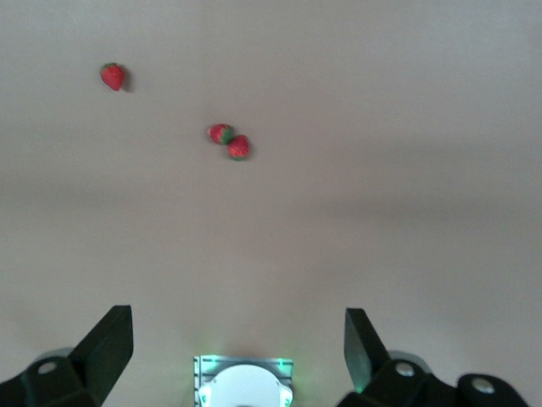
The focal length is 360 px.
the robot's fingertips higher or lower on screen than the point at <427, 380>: Higher
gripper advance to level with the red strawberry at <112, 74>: 36.3 cm
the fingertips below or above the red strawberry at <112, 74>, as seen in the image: Below
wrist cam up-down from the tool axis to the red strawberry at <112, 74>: 17.1 cm up
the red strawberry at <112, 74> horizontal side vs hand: Left
